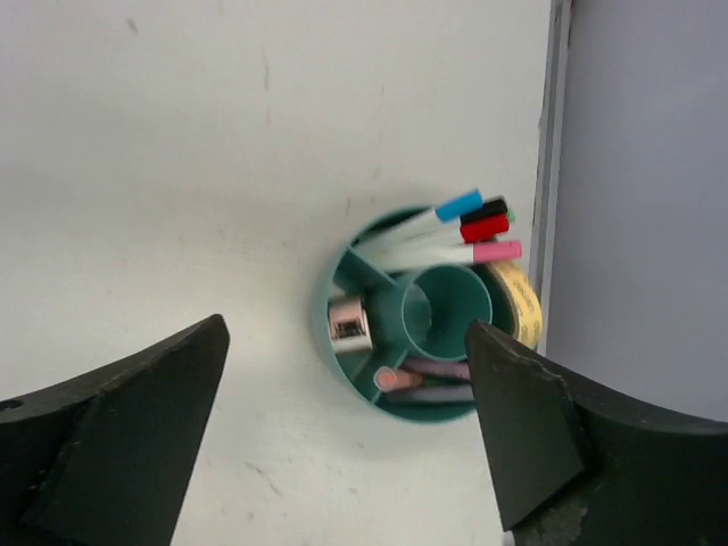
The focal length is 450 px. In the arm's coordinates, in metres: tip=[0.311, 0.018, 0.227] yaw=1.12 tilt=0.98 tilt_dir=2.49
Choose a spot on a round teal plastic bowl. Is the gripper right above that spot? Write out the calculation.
Round teal plastic bowl: pixel (355, 369)
Where the gripper would land: (278, 316)
Gap right in the picture ≈ 0.046 m
Gap up in the picture ≈ -0.036 m
Picture right, in the arm's axes = (cos(yaw), sin(yaw)) = (cos(1.12), sin(1.12)) = (0.436, 0.900)
Picture up, in the arm's axes = (-sin(yaw), cos(yaw)) = (-0.900, 0.436)
Move = gap right * picture right + gap up * picture up = 0.046 * (0.436, 0.900) + (-0.036) * (-0.900, 0.436) = (0.052, 0.026) m
Goal = tip + move = (0.311, 0.018) + (0.052, 0.026) = (0.363, 0.044) m
Length of the move = sqrt(0.052^2 + 0.026^2) = 0.058 m
Lined up (within 0.02 m)? 0.058 >= 0.02, so no
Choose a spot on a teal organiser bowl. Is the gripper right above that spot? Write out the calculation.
Teal organiser bowl: pixel (349, 270)
Where the gripper would land: (278, 316)
Gap right in the picture ≈ 0.043 m
Gap up in the picture ≈ 0.034 m
Picture right, in the arm's axes = (cos(yaw), sin(yaw)) = (cos(1.12), sin(1.12)) = (0.436, 0.900)
Picture up, in the arm's axes = (-sin(yaw), cos(yaw)) = (-0.900, 0.436)
Move = gap right * picture right + gap up * picture up = 0.043 * (0.436, 0.900) + 0.034 * (-0.900, 0.436) = (-0.012, 0.054) m
Goal = tip + move = (0.311, 0.018) + (-0.012, 0.054) = (0.299, 0.072) m
Length of the move = sqrt((-0.012)^2 + 0.054^2) = 0.055 m
Lined up (within 0.02 m)? 0.055 >= 0.02, so no
